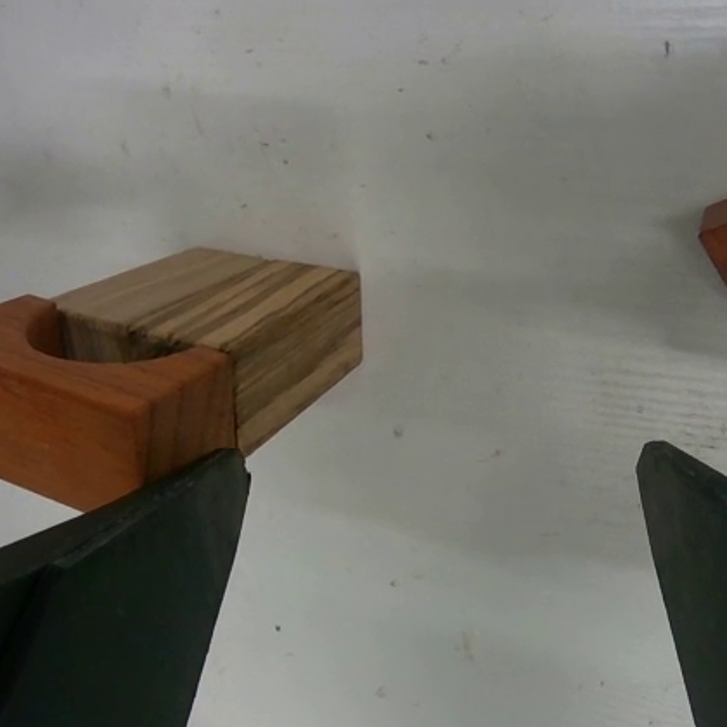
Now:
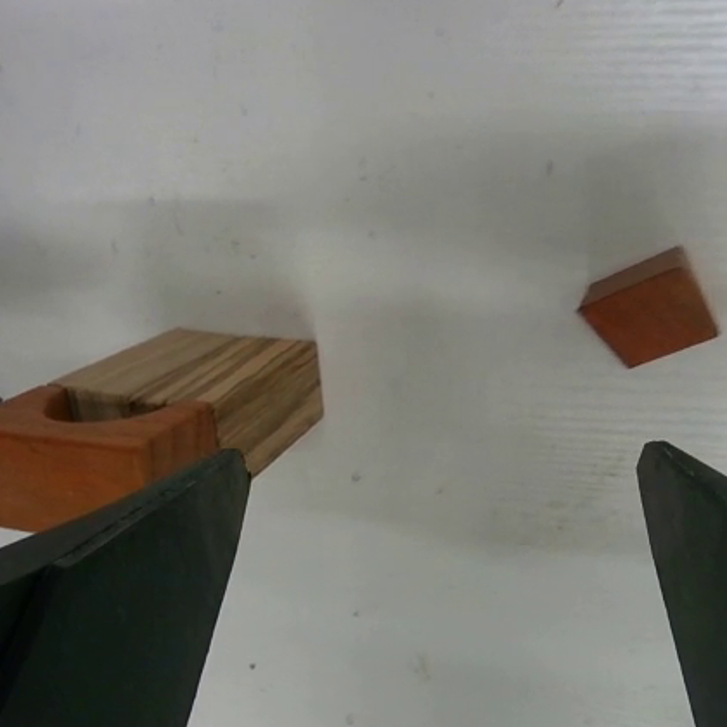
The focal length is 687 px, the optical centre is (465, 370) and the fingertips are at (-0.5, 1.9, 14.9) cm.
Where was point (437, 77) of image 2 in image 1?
out of view
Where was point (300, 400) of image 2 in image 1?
[336, 342]
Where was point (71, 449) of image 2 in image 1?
[53, 397]
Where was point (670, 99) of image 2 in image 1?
out of view
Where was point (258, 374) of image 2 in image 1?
[288, 308]
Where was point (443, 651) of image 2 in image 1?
[491, 631]
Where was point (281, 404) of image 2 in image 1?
[313, 345]
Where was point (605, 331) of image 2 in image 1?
[726, 265]
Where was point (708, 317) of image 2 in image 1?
out of view
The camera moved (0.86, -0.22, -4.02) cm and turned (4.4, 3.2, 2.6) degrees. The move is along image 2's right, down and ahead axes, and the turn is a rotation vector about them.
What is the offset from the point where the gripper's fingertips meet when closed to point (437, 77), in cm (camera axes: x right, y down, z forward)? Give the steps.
Same point in image 1: out of view, so can't triangulate
Depth by eye ≈ 19.5 cm
Right of the camera = (x - centre x) * depth / focal length = (437 - 465) * 19.5 / 687 = -0.8 cm
Down from the camera = (y - centre y) * depth / focal length = (77 - 370) * 19.5 / 687 = -8.3 cm
From the fingertips = (right, down, depth) - fingertips = (-0.8, -8.3, 19.5) - (-0.5, 1.9, 14.9) = (-0.3, -10.2, 4.6) cm
Is that point where the fingertips would close? no
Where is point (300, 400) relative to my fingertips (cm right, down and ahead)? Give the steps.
Same point in image 1: (336, 342)
Lens distortion: small
With the camera's turn undone = (336, 342) rotated by (-4.4, -3.2, -2.6) degrees = (296, 402)
Parallax in x = 296 - 300 = -4 px, too small to triangulate
Depth by eye ≈ 23.0 cm
Right of the camera = (x - centre x) * depth / focal length = (300 - 465) * 23.0 / 687 = -5.5 cm
Down from the camera = (y - centre y) * depth / focal length = (400 - 370) * 23.0 / 687 = 1.0 cm
From the fingertips = (right, down, depth) - fingertips = (-5.5, 1.0, 23.0) - (-0.5, 1.9, 14.9) = (-5.0, -0.9, 8.1) cm
Is that point where the fingertips would close? no
